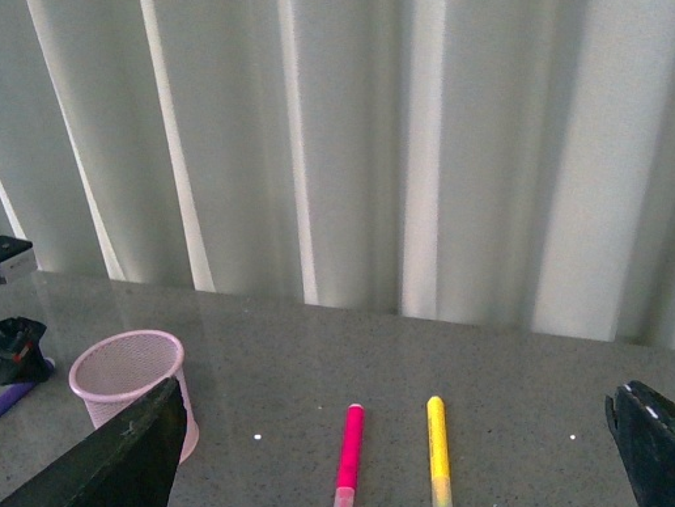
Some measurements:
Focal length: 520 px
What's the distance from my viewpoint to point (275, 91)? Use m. 0.623
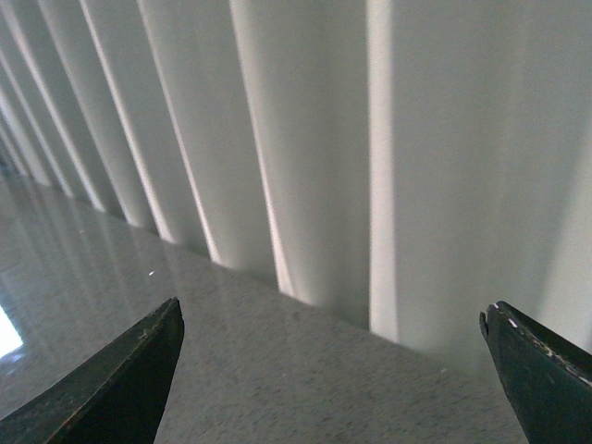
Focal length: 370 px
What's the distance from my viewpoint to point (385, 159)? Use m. 0.301
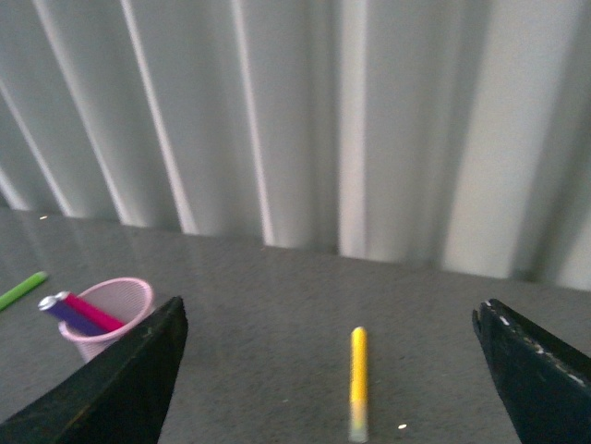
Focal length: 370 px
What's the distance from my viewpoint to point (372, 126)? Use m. 0.461
